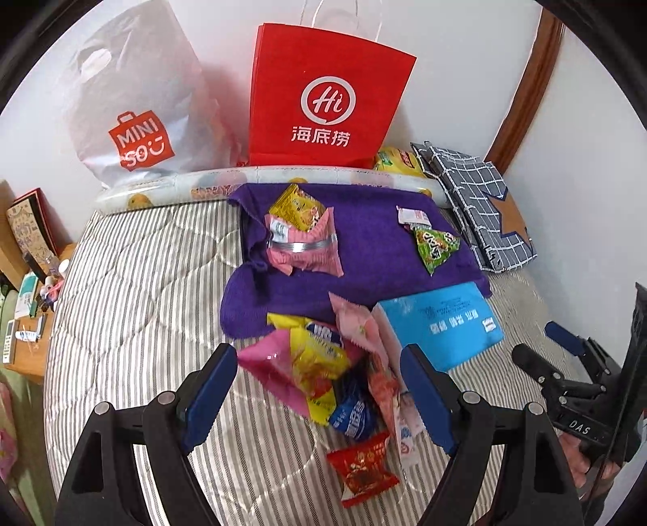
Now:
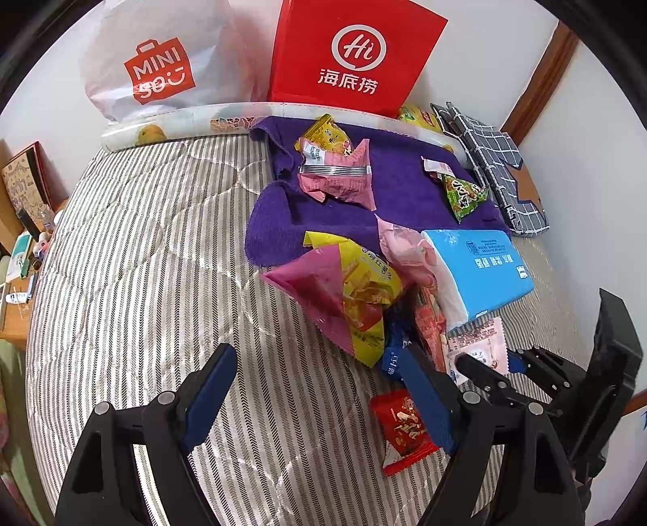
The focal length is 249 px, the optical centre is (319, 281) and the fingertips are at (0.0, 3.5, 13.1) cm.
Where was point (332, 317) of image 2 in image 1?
[289, 388]
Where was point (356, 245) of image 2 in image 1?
[305, 330]
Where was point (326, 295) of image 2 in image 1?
[281, 373]
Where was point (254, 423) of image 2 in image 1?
[230, 465]
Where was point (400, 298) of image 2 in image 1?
[350, 370]
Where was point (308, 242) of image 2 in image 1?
[271, 322]
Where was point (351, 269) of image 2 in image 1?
[298, 353]
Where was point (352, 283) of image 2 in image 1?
[299, 365]
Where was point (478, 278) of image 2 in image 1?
[432, 343]
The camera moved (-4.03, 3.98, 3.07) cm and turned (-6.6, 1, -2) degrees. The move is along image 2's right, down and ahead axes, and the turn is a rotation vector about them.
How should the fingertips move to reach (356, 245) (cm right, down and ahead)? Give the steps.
Match in image 1: (305, 330)
Lens distortion: small
Without the rotation = (305, 330) rotated by (6.6, -1, 2) degrees = (300, 300)
Parallax in x = 300 - 356 = -56 px
Pixels from centre = 300 - 319 = -19 px
Depth = (focal length · move right - pixels from centre · move ahead) / parallax = (249 · (-4.03) - (-19) · 3.07) / (-56) = (-1003.47 - (-58.33)) / (-56) = -945.14 / (-56) = 16.9 cm
Right of the camera = (x - centre x) · depth / focal length = (356 - 319) · 16.9 / 249 = 2.5 cm
Down from the camera = (y - centre y) · depth / focal length = (245 - 281) · 16.9 / 249 = -2.4 cm
Offset = (right, down, depth) - fingertips = (2.5, -2.4, 16.9) - (0.0, 3.5, 13.1) = (2.5, -5.9, 3.8) cm
Between the fingers? no
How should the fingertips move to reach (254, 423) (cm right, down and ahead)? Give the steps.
Match in image 1: (230, 465)
Lens distortion: too large to triangulate
Depth by eye ≈ 14.7 cm
Right of the camera ≈ -4.5 cm
Down from the camera ≈ 9.7 cm
Offset = (right, down, depth) - fingertips = (-4.5, 9.7, 14.7) - (0.0, 3.5, 13.1) = (-4.5, 6.2, 1.6) cm
Between the fingers? no
